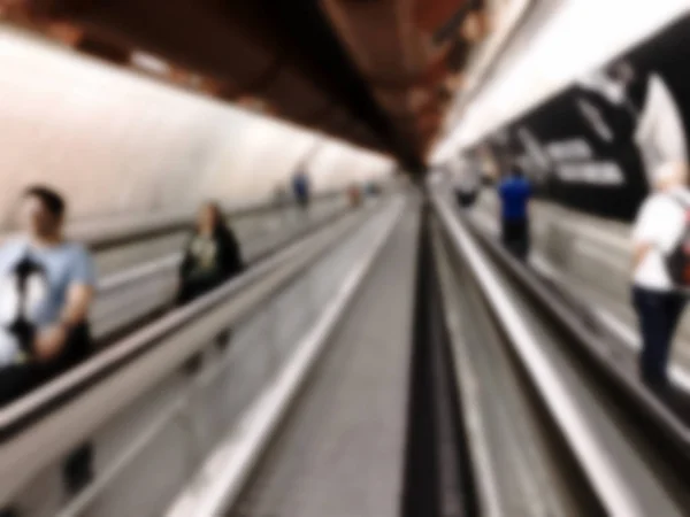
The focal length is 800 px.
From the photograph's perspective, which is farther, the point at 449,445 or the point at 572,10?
the point at 572,10

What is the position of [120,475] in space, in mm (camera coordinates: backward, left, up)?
(-3531, 994, -959)

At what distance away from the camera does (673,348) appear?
6457 millimetres

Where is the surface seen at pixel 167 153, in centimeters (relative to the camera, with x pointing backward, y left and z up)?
(-943, 210, 124)

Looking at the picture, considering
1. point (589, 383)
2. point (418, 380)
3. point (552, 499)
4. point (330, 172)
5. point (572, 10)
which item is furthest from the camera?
point (330, 172)

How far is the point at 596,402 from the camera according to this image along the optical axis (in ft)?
14.9

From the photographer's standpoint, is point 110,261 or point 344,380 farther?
point 110,261

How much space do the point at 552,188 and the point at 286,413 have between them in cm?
799

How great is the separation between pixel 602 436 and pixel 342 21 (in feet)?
12.3

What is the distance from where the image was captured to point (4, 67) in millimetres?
5691

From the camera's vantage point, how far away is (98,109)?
7258mm

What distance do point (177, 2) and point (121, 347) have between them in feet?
10.9

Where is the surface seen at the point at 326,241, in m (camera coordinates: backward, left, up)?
(-9.17, 0.22, 0.19)

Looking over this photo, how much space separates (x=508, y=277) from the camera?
980cm

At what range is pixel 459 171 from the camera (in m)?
24.2

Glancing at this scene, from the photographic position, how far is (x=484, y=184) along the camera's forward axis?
20234mm

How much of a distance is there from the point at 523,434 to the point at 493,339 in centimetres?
187

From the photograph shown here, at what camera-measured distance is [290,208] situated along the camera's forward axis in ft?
47.4

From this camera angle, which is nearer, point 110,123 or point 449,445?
point 449,445

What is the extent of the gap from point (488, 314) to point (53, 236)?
4518 mm

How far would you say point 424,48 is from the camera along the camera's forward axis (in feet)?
24.1

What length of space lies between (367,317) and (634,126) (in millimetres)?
3195

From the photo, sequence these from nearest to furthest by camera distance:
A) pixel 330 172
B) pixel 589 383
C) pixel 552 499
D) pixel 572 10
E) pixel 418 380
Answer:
pixel 552 499, pixel 589 383, pixel 418 380, pixel 572 10, pixel 330 172
